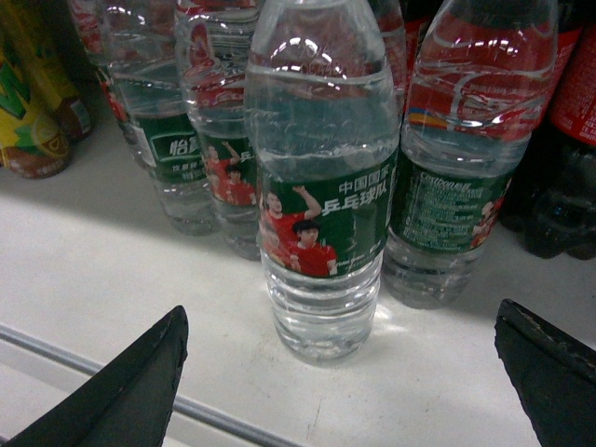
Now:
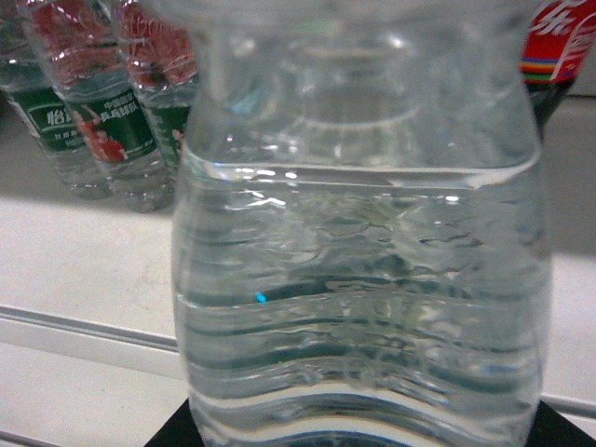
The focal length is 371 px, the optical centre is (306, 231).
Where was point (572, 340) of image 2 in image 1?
out of view
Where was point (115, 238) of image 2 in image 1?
[221, 291]
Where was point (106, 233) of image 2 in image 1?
[211, 282]
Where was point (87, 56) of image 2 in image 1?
[243, 86]
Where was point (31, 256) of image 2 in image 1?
[127, 301]
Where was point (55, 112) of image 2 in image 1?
[180, 141]
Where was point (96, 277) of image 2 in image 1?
[202, 342]
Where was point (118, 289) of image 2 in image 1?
[230, 363]
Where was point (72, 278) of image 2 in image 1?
hidden
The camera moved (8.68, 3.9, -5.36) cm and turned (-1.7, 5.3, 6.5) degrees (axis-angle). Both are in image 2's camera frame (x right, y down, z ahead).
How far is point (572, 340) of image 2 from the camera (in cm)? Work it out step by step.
In image 1: out of view, so can't triangulate
Depth by eye ≈ 22.8 cm
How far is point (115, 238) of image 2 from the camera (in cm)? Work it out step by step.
In image 1: (221, 291)
Lens distortion: small
Corrected for the turn = (221, 291) rotated by (1.7, -5.3, -6.5) degrees = (192, 293)
Parallax in x = 192 - 115 = 77 px
Pixels from centre = 192 - 306 = -114 px
Depth = (focal length * move right - pixels from centre * move ahead) / parallax = (371 * 8.68 - (-114) * (-5.36)) / 77 = (3220.28 - 611.04) / 77 = 2609.24 / 77 = 33.9 cm
